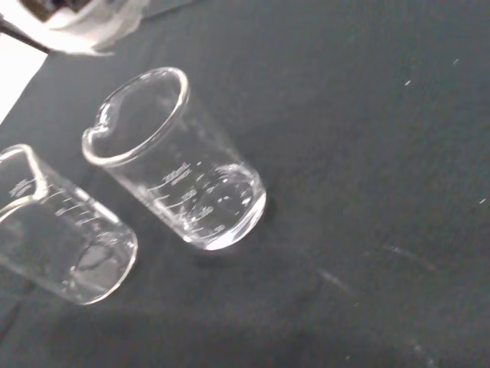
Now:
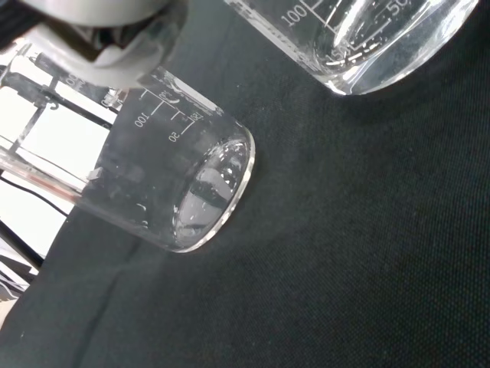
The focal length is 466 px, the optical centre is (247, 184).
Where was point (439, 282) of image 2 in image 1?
[211, 358]
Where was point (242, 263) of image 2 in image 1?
[123, 323]
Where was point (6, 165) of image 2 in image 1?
out of view
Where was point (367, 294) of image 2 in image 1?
[184, 357]
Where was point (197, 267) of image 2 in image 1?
[92, 317]
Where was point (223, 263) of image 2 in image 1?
[111, 320]
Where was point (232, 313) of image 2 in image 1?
[115, 352]
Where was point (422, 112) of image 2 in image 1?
[222, 274]
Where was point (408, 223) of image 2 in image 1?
[206, 328]
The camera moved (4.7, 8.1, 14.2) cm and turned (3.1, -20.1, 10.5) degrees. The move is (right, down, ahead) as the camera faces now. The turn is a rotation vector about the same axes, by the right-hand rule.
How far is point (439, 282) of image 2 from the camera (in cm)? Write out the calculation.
Same point in image 1: (211, 358)
Lens distortion: small
Corrected for the turn = (211, 358) rotated by (-3.1, 20.1, -10.5) degrees = (416, 385)
Disparity in y = 385 - 282 = 103 px
Pixels from centre = 385 - 184 = 201 px
Depth = (focal length · move down - pixels from centre · move ahead) / disparity = (466 · 8.1 - 201 · 14.2) / 103 = (3774.6 - 2854.2) / 103 = 920.4 / 103 = 8.9 cm
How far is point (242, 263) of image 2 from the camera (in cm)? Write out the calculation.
Same point in image 1: (123, 323)
Lens distortion: small
Corrected for the turn = (123, 323) rotated by (-3.1, 20.1, -10.5) degrees = (317, 353)
Disparity in y = 353 - 263 = 90 px
Pixels from centre = 353 - 184 = 169 px
Depth = (focal length · move down - pixels from centre · move ahead) / disparity = (466 · 8.1 - 169 · 14.2) / 90 = (3774.6 - 2399.8) / 90 = 1374.8 / 90 = 15.3 cm
